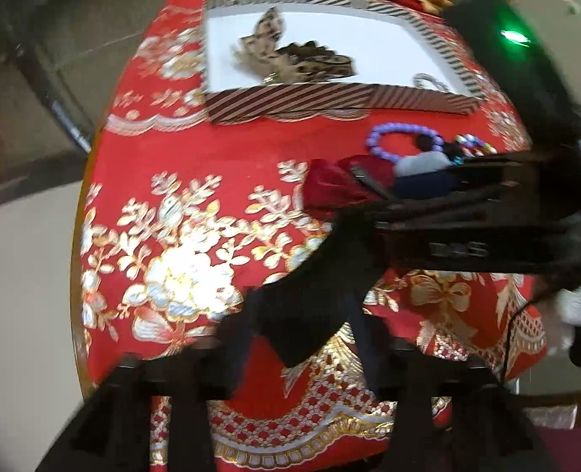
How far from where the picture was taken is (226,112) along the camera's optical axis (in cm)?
19.6

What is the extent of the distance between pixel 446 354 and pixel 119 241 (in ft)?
0.90

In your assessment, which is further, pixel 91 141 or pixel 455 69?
pixel 91 141

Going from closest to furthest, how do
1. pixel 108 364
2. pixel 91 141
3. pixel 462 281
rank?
pixel 108 364, pixel 462 281, pixel 91 141

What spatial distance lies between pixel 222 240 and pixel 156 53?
0.819 ft

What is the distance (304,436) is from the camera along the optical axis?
14.3 centimetres

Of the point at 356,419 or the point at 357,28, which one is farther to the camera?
the point at 357,28

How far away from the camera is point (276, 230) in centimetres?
18.5

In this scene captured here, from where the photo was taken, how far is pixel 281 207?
0.19 meters

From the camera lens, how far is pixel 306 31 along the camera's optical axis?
26.3 centimetres

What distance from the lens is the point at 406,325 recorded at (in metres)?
0.17

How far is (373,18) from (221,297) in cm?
45.7

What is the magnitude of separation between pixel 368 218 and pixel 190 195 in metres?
0.13

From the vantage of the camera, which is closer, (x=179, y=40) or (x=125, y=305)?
(x=125, y=305)

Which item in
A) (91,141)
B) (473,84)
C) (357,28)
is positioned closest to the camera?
(473,84)

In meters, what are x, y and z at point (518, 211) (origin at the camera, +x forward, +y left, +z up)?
(0.066, -0.081, 0.009)

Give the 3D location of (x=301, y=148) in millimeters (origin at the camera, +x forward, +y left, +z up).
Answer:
(207, -9, 72)

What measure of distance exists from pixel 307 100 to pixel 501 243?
190 mm

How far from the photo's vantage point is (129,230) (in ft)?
0.56

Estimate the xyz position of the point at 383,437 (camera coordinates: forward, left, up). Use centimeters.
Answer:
(14.2, -6.8, -15.2)

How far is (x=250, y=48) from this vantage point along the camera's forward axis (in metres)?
0.20

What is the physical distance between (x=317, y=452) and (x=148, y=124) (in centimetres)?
30.1

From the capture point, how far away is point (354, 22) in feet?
0.95
